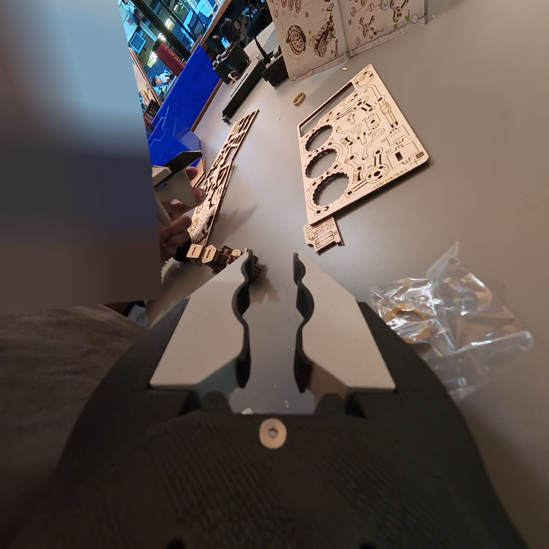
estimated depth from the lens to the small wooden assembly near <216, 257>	21.7 centimetres.
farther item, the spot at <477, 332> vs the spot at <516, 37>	The spot at <516, 37>.
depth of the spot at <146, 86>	106.5 centimetres.
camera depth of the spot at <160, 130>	64.7 centimetres.
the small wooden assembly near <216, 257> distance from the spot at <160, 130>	63.9 centimetres.
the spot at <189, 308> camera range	8.9 centimetres.
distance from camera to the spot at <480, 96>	14.1 centimetres.
